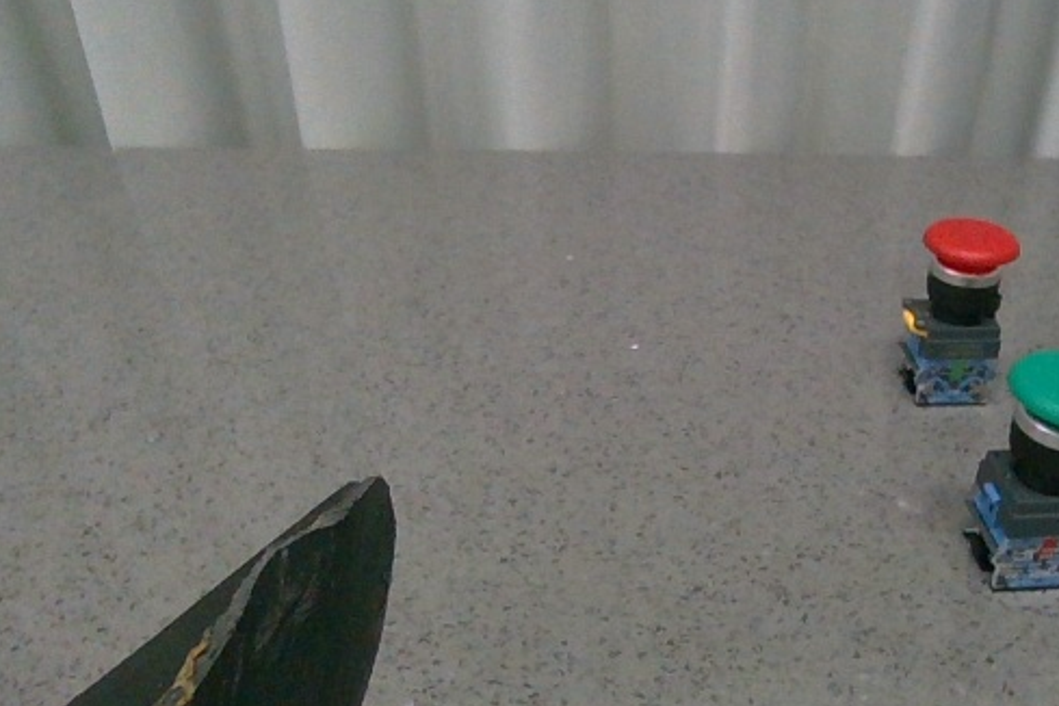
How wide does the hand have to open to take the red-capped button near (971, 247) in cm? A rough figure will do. 4
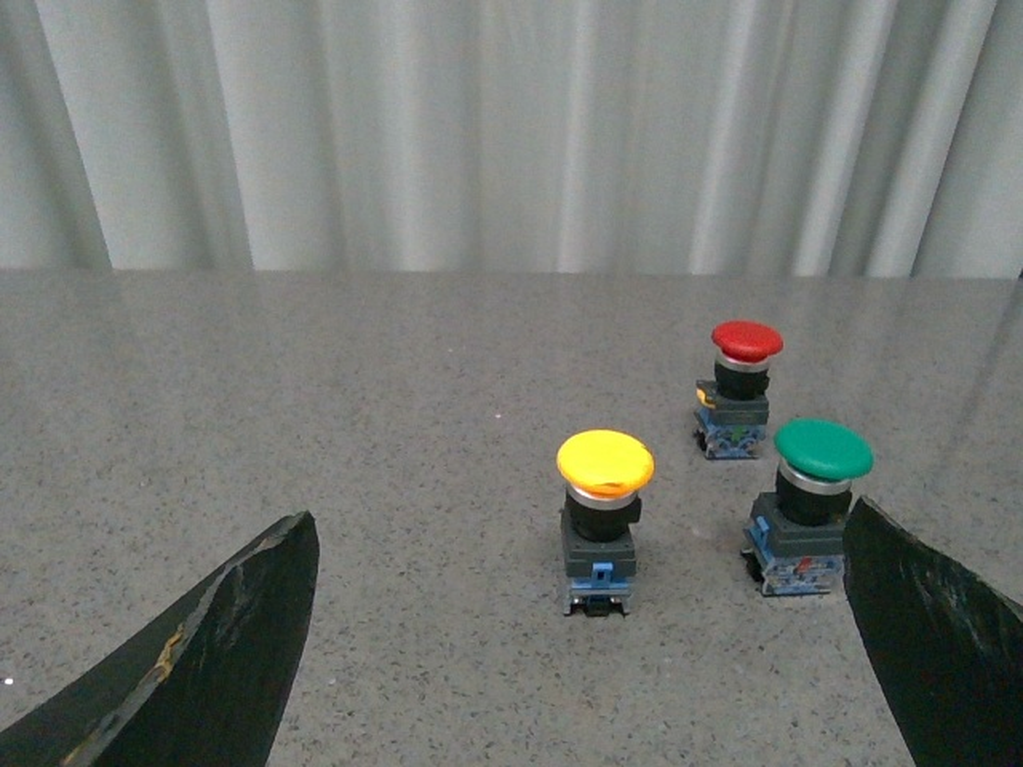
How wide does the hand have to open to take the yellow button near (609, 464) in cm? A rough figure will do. 4
